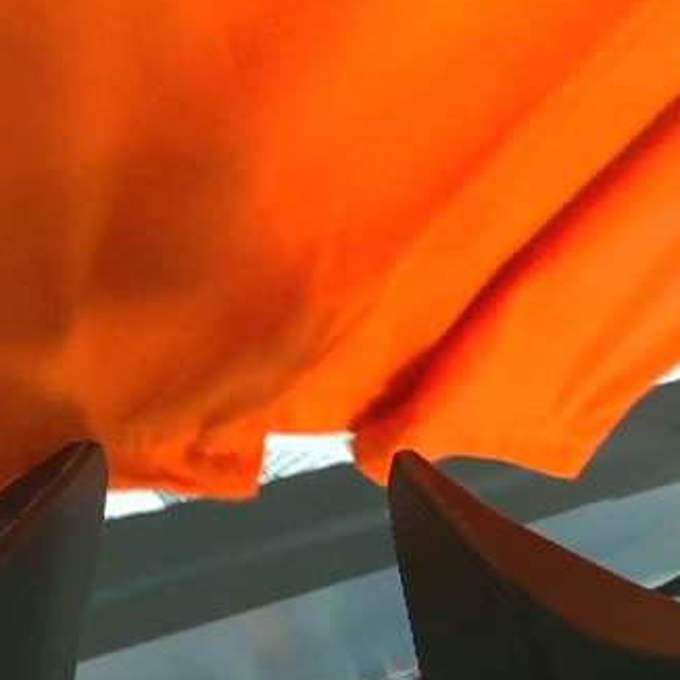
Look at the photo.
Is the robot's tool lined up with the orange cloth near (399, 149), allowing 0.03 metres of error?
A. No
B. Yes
A.
